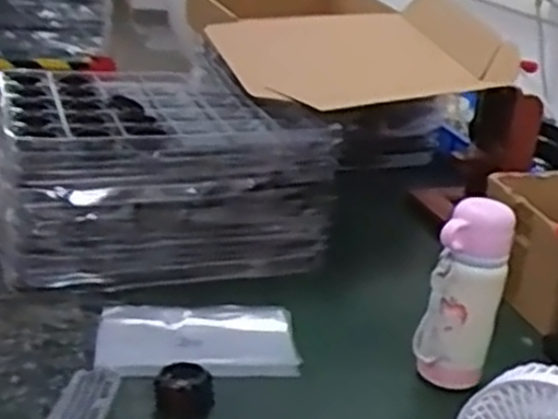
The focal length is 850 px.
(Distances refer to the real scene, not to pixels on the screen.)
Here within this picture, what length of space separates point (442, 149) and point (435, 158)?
23mm

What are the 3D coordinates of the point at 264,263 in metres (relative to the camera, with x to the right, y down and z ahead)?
(-0.020, 0.074, 1.166)

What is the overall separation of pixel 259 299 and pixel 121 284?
0.184m

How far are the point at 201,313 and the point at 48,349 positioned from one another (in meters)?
0.187

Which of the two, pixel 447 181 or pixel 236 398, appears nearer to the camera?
pixel 236 398

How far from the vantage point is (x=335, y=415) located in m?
0.946

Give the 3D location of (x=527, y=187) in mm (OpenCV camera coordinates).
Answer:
(351, -31, 1207)

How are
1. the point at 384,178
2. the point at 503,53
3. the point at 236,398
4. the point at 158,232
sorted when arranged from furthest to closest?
the point at 384,178, the point at 503,53, the point at 158,232, the point at 236,398

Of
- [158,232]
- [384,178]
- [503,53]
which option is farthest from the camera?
[384,178]

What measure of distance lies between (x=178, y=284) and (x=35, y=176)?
0.238m

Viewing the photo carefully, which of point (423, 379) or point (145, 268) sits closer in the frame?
point (423, 379)

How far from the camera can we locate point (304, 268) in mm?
1193

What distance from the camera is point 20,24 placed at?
2.539 metres

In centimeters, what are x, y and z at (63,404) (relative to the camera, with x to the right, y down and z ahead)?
(-21.9, 19.8, 85.4)

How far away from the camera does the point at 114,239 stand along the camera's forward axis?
109.7 centimetres

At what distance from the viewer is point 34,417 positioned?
818 millimetres

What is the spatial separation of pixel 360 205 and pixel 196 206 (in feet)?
1.373

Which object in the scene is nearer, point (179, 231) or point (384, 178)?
point (179, 231)

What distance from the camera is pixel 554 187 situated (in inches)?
48.38

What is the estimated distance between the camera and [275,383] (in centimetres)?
92.4

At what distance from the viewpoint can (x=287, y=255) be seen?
1173mm

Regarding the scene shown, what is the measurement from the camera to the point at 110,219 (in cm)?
108.9

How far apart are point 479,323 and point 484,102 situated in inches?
21.18
